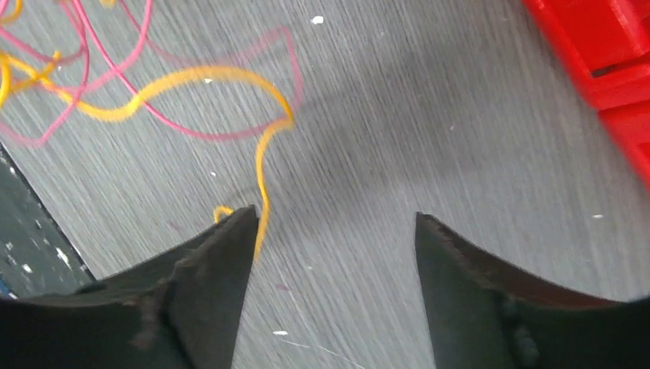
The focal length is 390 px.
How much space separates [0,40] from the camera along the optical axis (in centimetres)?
20.0

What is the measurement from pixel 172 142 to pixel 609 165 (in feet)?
0.74

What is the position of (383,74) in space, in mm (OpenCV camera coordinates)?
(28, -52, 184)

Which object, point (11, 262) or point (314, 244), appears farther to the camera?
point (11, 262)

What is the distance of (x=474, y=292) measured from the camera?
0.08m

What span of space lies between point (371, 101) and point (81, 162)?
0.16m

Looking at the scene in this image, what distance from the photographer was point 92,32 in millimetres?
192

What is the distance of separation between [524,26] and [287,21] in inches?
4.23

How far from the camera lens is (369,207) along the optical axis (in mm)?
211

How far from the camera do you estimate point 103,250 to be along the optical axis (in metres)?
0.24

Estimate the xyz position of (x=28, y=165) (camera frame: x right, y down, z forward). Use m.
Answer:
(-0.168, -0.011, 0.226)

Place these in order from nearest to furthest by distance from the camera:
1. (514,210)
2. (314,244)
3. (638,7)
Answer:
(638,7), (514,210), (314,244)

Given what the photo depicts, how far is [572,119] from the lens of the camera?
0.18m

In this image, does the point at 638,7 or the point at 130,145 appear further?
the point at 130,145

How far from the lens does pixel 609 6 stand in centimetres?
12.4

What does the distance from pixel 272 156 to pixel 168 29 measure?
0.08 meters

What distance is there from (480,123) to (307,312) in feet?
0.49

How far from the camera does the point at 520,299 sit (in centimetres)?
6.5

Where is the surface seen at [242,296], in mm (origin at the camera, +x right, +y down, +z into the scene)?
(-28, 38, 135)

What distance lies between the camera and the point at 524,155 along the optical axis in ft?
0.62

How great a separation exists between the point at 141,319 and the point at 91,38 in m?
0.18

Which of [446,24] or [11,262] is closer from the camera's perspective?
[446,24]

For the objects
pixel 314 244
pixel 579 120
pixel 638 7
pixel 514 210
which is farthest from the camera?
pixel 314 244
